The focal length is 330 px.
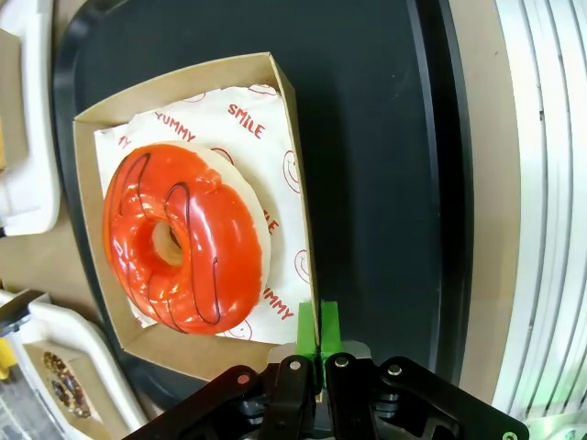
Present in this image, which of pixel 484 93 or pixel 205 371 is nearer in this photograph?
pixel 484 93

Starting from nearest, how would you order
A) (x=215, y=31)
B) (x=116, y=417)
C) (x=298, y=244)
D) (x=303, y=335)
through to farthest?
1. (x=303, y=335)
2. (x=298, y=244)
3. (x=215, y=31)
4. (x=116, y=417)

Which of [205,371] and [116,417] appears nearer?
[205,371]

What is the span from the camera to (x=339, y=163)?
0.528ft

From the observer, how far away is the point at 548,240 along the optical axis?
254 mm

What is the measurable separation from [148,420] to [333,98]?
1.110 ft

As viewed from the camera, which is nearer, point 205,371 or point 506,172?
point 506,172

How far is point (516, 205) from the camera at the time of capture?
0.139m

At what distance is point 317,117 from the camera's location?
0.158m

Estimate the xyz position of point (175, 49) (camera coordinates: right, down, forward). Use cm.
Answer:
(-7.0, -10.4, 17.1)

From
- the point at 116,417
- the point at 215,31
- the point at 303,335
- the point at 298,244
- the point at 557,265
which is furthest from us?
the point at 116,417

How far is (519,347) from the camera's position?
0.289 m

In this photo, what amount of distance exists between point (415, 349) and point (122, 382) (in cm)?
24.9

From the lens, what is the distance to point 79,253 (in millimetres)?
227

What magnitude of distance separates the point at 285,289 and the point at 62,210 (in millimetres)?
223

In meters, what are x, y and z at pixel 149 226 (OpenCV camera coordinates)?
(-0.064, 0.001, 0.138)

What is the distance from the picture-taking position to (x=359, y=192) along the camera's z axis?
162 mm

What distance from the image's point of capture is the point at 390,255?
16.5 centimetres

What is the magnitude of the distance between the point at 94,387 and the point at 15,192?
220mm

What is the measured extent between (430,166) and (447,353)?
0.344ft

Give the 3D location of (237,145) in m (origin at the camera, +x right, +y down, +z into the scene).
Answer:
(-0.024, -0.034, 0.137)

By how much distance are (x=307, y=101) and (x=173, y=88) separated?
65 mm

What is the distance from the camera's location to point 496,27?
0.118m
